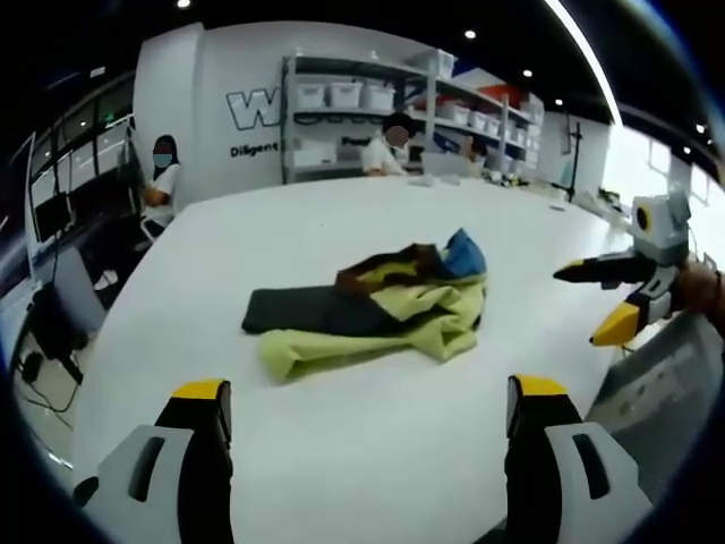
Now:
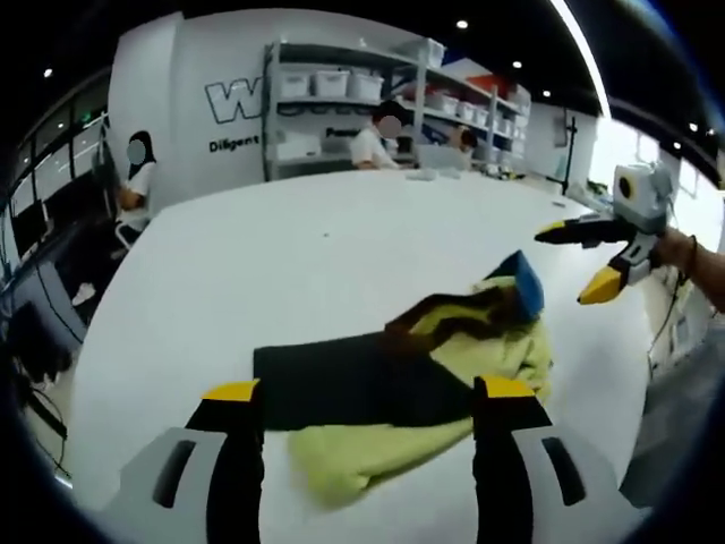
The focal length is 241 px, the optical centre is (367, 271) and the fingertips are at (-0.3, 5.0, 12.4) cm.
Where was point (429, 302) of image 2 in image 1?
[374, 260]
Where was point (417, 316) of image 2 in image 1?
[365, 270]
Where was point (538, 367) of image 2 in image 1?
[462, 316]
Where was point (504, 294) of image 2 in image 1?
[422, 251]
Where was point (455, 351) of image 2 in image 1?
[388, 294]
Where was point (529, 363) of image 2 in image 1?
[454, 311]
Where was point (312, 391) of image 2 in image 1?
[283, 312]
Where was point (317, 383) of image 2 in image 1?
[288, 308]
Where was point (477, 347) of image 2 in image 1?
[402, 291]
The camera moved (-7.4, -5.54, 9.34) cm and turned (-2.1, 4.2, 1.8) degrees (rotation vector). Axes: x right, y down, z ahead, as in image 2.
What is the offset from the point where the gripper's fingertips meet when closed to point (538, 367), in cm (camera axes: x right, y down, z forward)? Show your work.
Same point in image 1: (462, 316)
Lens distortion: too large to triangulate
Estimated depth ≈ 18.2 cm
Right of the camera ≈ 17.2 cm
Down from the camera ≈ 9.7 cm
Offset = (right, down, depth) − fingertips = (17.2, 9.7, 18.2) − (-0.3, 5.0, 12.4) = (17.5, 4.7, 5.8) cm
Is that point where the fingertips would close? no
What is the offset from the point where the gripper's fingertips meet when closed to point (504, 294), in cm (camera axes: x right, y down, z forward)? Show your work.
Same point in image 1: (422, 251)
Lens distortion: too large to triangulate
Estimated depth ≈ 17.6 cm
Right of the camera ≈ 11.4 cm
Down from the camera ≈ 1.9 cm
Offset = (right, down, depth) − fingertips = (11.4, 1.9, 17.6) − (-0.3, 5.0, 12.4) = (11.7, -3.1, 5.2) cm
Is that point where the fingertips would close? no
